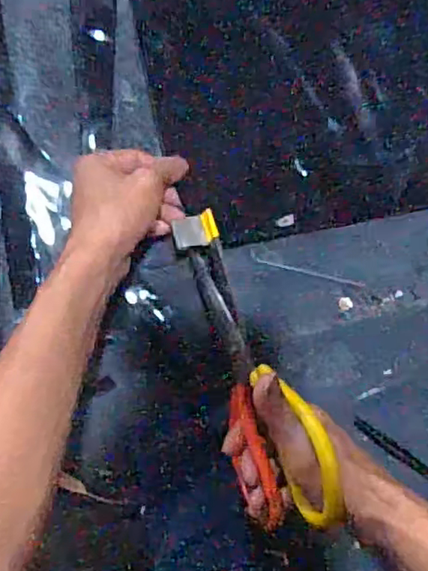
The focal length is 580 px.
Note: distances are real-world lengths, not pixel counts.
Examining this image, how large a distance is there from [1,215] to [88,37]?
0.566 ft

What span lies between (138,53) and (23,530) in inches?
15.13

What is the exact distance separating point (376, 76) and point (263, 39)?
10.9 cm

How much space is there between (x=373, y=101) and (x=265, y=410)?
0.305 meters

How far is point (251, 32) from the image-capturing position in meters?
0.511

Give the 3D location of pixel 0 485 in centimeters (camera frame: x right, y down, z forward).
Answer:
(-11.7, 11.0, 31.6)

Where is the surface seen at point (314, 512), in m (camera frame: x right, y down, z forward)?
(0.064, 0.145, 0.378)

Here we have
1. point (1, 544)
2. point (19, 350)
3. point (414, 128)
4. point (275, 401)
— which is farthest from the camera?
point (414, 128)

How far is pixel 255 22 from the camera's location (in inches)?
19.95

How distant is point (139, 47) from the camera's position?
19.55 inches

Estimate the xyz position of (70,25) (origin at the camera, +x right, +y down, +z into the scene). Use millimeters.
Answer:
(-125, -225, 487)

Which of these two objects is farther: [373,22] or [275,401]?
[373,22]

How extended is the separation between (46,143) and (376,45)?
0.311 m

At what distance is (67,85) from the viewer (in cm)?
49.6

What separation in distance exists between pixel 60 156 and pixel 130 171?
10.9 centimetres

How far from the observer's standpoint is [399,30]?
0.520 metres

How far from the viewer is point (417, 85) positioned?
0.533 m

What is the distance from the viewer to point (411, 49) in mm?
528

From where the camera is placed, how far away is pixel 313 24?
509mm

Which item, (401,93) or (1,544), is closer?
(1,544)

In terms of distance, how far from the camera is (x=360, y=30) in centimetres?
51.4

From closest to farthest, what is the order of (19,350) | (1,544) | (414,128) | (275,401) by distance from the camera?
(1,544)
(19,350)
(275,401)
(414,128)
